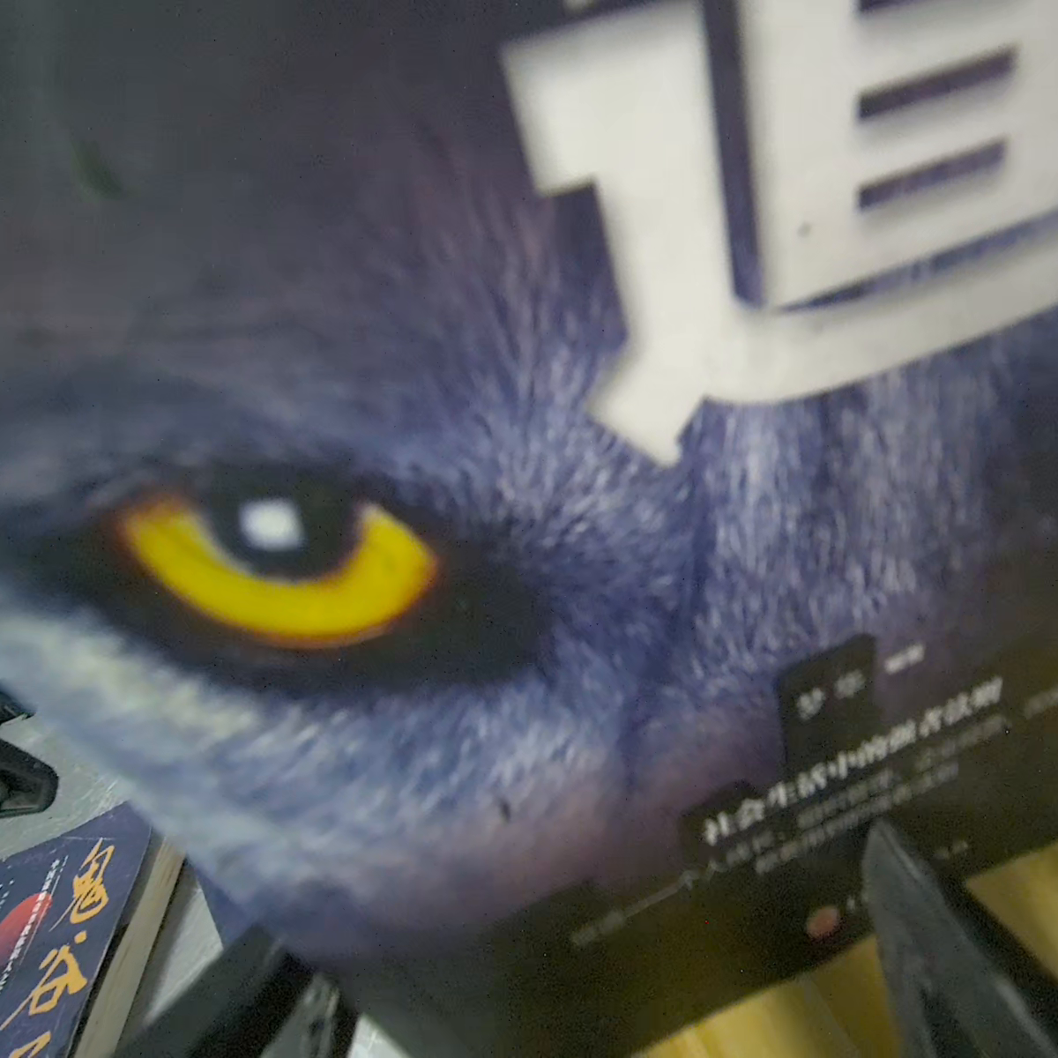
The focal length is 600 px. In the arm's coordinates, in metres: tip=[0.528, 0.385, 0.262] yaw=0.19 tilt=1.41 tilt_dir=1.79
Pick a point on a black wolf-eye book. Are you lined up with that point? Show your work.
Black wolf-eye book: pixel (555, 458)
Going straight down, the gripper lands at: (609, 851)
Error right in the image ≈ 0.006 m, ignoring height (the point only appears left of the landing spot because of the viewpoint)
Error up in the image ≈ -0.002 m
Image right, in the arm's axes = (cos(yaw), sin(yaw)) = (cos(0.19), sin(0.19)) = (0.982, 0.189)
Image up, in the arm's axes = (-sin(yaw), cos(yaw)) = (-0.189, 0.982)
Move = error right * image right + error up * image up = 0.006 * (0.982, 0.189) + (-0.002) * (-0.189, 0.982) = (0.006, -0.001) m
Target = tip + move = (0.528, 0.385) + (0.006, -0.001) = (0.534, 0.384) m
Distance to move = sqrt(0.006^2 + (-0.001)^2) = 0.006 m
Lined up (within 0.02 m)? 0.006 < 0.02, so yes
